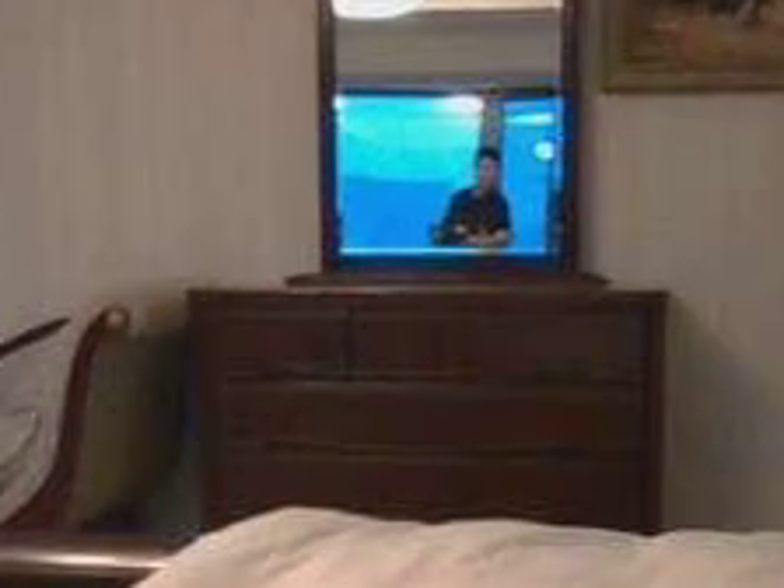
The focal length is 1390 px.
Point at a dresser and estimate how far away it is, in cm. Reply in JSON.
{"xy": [421, 400], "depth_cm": 328.6}
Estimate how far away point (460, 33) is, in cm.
356.0
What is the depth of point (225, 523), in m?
3.364
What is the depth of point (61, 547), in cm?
194.5
